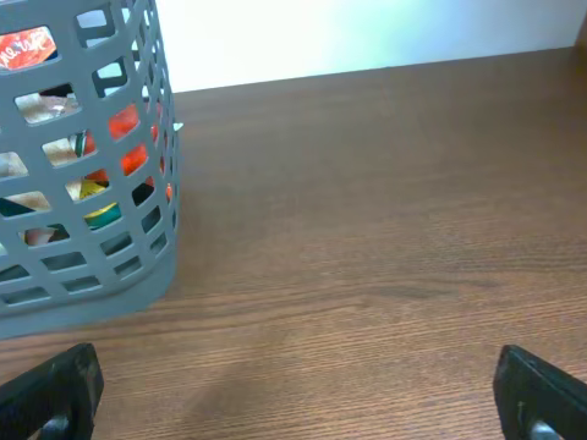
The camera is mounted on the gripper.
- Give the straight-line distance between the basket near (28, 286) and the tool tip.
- around 8.8 in
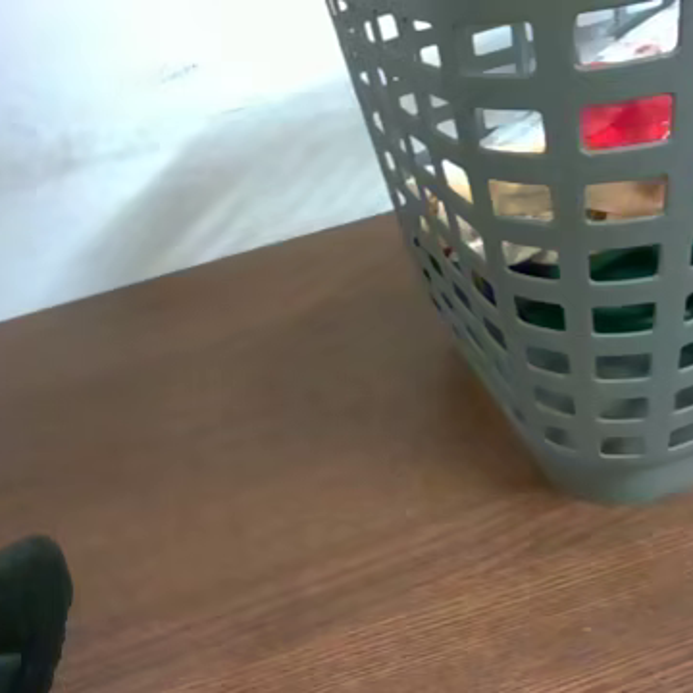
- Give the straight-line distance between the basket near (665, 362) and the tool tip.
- around 6.6 in
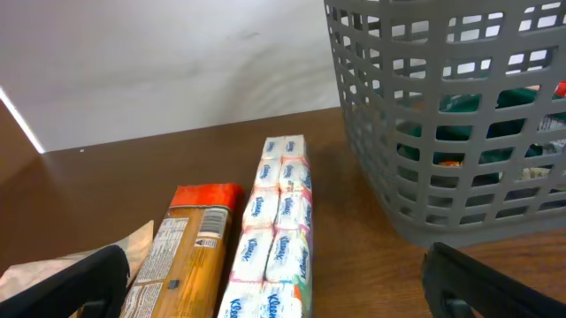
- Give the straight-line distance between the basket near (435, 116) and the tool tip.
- around 5.8 in
